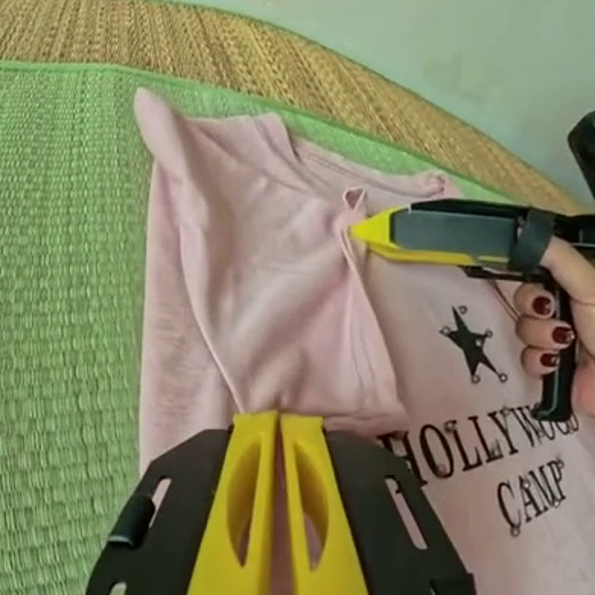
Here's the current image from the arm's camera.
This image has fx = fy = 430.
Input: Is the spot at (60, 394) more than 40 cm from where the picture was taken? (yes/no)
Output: No
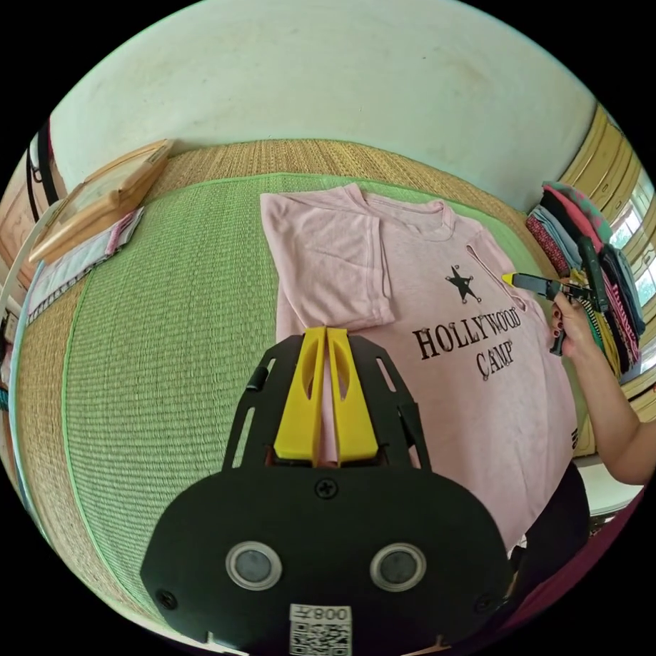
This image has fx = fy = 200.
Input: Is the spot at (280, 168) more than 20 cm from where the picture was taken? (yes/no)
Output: Yes
